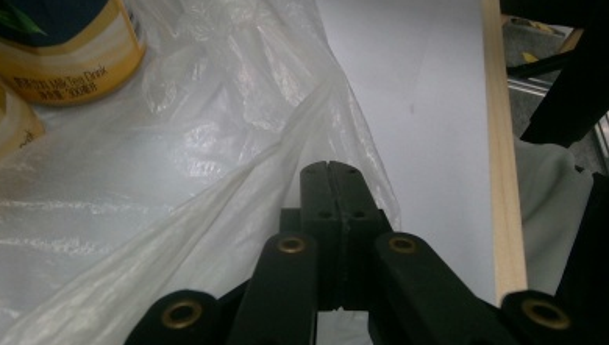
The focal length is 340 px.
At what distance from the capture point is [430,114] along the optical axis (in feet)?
0.531

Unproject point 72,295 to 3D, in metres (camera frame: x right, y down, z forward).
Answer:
(-0.058, 0.031, 0.082)

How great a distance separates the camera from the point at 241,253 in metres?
0.094

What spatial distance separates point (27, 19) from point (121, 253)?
0.080 m

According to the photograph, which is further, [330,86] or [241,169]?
[330,86]

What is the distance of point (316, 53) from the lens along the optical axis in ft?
0.551

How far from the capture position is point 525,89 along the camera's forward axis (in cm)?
104.1

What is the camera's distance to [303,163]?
12.1 cm

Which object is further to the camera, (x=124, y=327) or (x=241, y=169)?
(x=241, y=169)

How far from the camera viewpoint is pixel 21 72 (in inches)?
4.51

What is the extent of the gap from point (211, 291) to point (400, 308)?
0.050 meters

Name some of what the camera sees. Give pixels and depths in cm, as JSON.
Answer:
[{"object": "bag", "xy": [200, 216], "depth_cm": 9.7}]

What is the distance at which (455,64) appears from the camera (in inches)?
7.26

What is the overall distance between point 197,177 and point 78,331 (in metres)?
0.061

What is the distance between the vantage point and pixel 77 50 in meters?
0.116

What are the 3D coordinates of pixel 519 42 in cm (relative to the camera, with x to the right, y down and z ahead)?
(80.3, -48.6, 127.7)

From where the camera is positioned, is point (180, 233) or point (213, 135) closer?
point (180, 233)

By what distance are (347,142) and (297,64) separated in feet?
0.170
